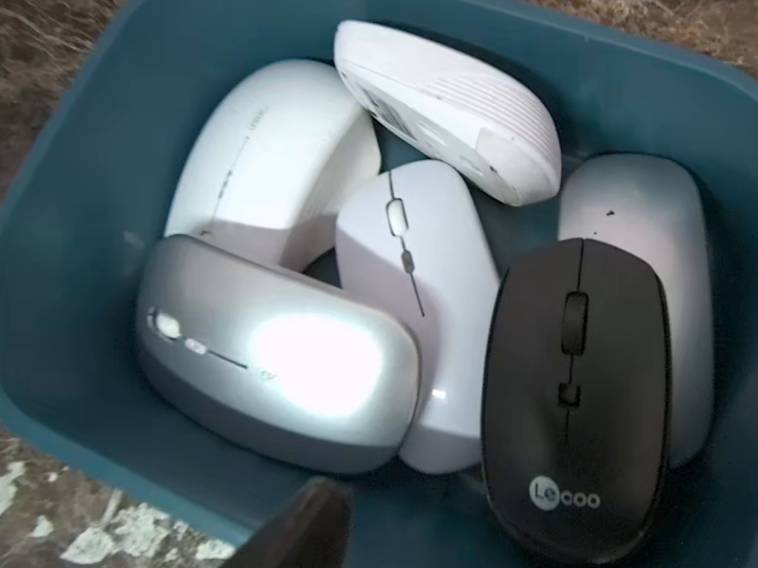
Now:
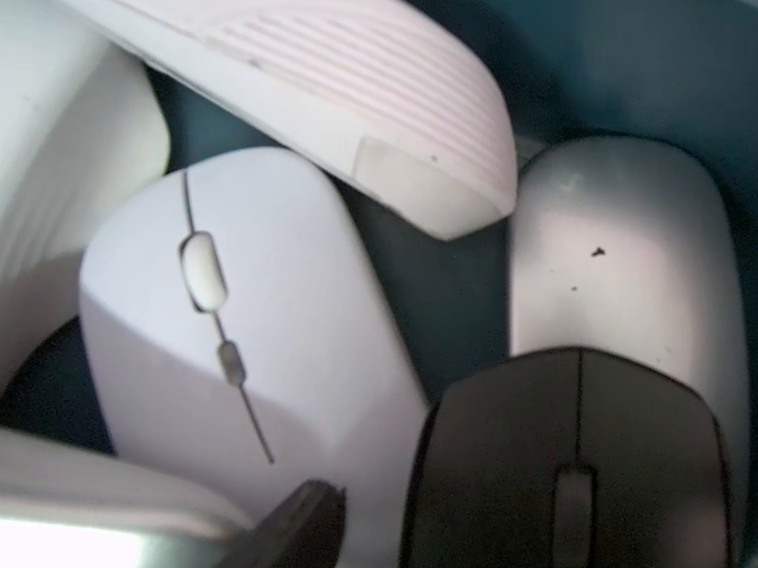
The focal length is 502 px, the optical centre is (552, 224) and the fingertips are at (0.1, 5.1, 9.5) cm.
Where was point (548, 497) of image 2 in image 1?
[562, 308]
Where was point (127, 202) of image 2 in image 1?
[360, 189]
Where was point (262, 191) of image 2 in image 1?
[427, 180]
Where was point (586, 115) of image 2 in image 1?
[611, 142]
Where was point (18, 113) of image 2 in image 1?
[323, 138]
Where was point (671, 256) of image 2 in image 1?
[659, 219]
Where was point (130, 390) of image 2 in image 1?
[357, 275]
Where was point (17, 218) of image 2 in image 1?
[316, 189]
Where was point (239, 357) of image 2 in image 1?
[411, 259]
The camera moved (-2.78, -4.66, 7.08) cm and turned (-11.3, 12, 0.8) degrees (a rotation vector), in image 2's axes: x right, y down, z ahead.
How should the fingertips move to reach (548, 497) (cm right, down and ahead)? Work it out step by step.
Match in image 1: (562, 308)
Lens distortion: small
Without the rotation = (562, 308) rotated by (11.3, -12, -0.8) degrees = (456, 209)
Parallax in y = 209 - 497 = -288 px
Pixels from centre = 209 - 224 = -15 px
Depth = (focal length * move down - pixels from centre * move ahead) / parallax = (502 * (-4.66) - (-15) * 7.08) / (-288) = (-2339.32 - (-106.2)) / (-288) = -2233.12 / (-288) = 7.8 cm
Right of the camera ~ -0.1 cm
Down from the camera ~ 3.9 cm
From the fingertips = (right, down, depth) - fingertips = (-0.1, 3.9, 7.8) - (0.1, 5.1, 9.5) = (-0.2, -1.2, -1.7) cm
Between the fingers? no
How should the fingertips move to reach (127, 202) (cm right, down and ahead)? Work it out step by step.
Match in image 1: (360, 189)
Lens distortion: small
Without the rotation = (360, 189) rotated by (11.3, -12, -0.8) degrees = (215, 80)
Parallax in y = 80 - 202 = -122 px
Pixels from centre = 80 - 224 = -144 px
Depth = (focal length * move down - pixels from centre * move ahead) / parallax = (502 * (-4.66) - (-144) * 7.08) / (-122) = (-2339.32 - (-1019.52)) / (-122) = -1319.8 / (-122) = 10.8 cm
Right of the camera = (x - centre x) * depth / focal length = (127 - 552) * 10.8 / 502 = -9.1 cm
Down from the camera = (y - centre y) * depth / focal length = (202 - 224) * 10.8 / 502 = -0.5 cm
From the fingertips = (right, down, depth) - fingertips = (-9.1, -0.5, 10.8) - (0.1, 5.1, 9.5) = (-9.2, -5.6, 1.3) cm
Between the fingers? no
